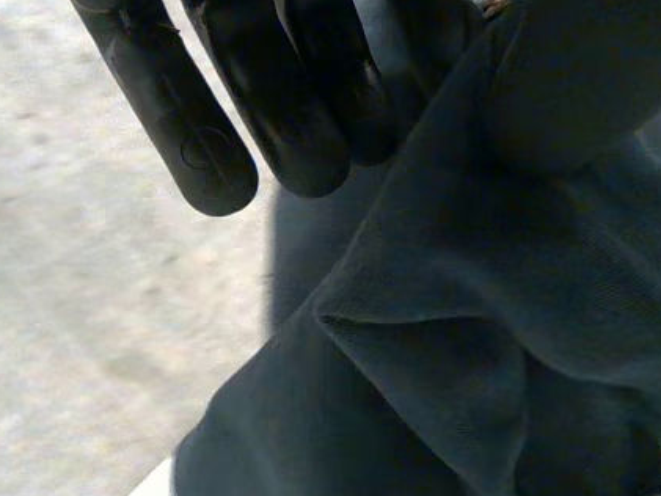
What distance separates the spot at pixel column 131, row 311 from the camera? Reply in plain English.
The camera is 702 mm from the spot at pixel column 131, row 311.

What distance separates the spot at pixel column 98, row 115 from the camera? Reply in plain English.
The camera is 695 mm from the spot at pixel column 98, row 115.

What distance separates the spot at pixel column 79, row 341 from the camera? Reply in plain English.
The camera is 676 mm from the spot at pixel column 79, row 341.

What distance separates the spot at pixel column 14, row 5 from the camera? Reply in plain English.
The camera is 661 mm from the spot at pixel column 14, row 5.

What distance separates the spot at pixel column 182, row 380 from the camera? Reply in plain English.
The camera is 724 mm from the spot at pixel column 182, row 380.

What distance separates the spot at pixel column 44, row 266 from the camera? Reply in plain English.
The camera is 664 mm from the spot at pixel column 44, row 266.

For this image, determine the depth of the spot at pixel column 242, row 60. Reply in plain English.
Estimated at 131 mm.

